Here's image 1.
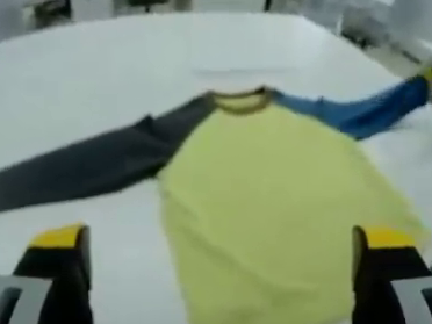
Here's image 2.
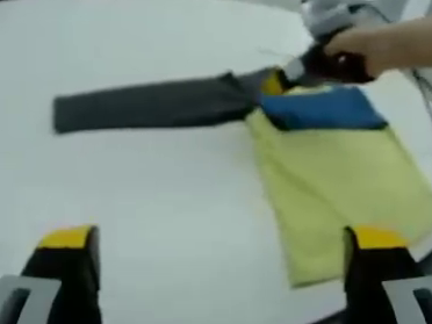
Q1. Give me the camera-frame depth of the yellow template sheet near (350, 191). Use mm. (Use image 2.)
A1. 318

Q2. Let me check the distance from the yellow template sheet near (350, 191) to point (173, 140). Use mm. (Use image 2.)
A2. 259

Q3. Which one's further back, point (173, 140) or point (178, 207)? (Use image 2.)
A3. point (173, 140)

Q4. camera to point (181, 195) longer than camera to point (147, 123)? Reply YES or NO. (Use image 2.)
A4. NO

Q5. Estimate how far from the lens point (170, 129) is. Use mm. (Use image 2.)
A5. 337

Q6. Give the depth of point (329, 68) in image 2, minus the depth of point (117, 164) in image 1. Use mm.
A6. -61

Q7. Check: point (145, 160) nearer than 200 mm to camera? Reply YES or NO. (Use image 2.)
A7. NO

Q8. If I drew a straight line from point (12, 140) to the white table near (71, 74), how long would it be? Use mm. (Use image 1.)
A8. 247

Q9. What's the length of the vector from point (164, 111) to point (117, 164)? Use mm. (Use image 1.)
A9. 150

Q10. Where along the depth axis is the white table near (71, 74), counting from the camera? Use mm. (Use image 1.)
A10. 515

